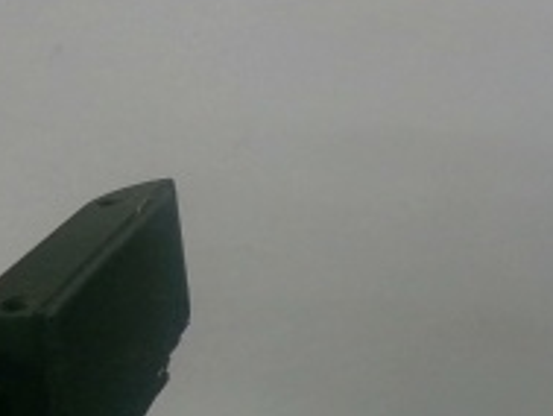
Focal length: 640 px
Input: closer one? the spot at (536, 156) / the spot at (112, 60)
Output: the spot at (536, 156)
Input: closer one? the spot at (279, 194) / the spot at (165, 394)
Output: the spot at (165, 394)
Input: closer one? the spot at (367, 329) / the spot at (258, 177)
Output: the spot at (367, 329)
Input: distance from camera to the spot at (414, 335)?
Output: roughly 6.6 inches
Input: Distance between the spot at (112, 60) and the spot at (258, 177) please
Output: roughly 3.2 inches
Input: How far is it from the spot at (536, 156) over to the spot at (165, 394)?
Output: roughly 5.1 inches
